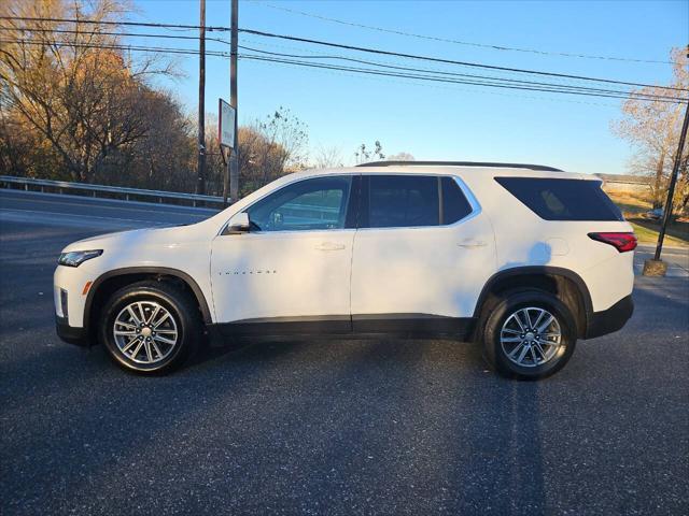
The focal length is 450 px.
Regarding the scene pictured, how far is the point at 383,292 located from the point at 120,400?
2.19 metres

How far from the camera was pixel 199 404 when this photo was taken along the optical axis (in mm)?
3332

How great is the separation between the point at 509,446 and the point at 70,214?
53.9 ft

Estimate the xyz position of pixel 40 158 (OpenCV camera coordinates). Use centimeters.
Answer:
(-1834, -600, 2692)

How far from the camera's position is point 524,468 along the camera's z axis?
2.64 metres

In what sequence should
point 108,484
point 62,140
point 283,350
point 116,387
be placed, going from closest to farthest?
point 108,484, point 116,387, point 283,350, point 62,140

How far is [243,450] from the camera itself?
2.76 metres

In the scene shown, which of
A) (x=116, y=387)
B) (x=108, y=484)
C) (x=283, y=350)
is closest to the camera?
(x=108, y=484)

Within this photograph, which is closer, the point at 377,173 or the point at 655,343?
the point at 377,173

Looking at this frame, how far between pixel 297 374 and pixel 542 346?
2.14 metres

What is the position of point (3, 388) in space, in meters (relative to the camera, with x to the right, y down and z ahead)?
(-2.63, 1.01, 3.45)

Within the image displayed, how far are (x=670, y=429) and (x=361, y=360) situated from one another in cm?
242

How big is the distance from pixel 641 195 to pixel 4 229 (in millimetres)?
42455

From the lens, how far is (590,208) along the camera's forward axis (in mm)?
3914

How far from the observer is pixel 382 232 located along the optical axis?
12.3 ft

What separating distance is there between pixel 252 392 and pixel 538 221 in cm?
279

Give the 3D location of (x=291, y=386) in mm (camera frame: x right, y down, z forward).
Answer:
(-439, 1059, 3676)

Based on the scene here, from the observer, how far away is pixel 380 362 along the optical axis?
13.9 ft

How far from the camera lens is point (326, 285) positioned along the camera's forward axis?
3.70m

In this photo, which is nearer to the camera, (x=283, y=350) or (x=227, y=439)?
(x=227, y=439)

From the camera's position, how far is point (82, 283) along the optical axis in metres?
3.64

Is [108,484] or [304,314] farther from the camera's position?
[304,314]

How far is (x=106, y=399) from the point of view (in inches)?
132
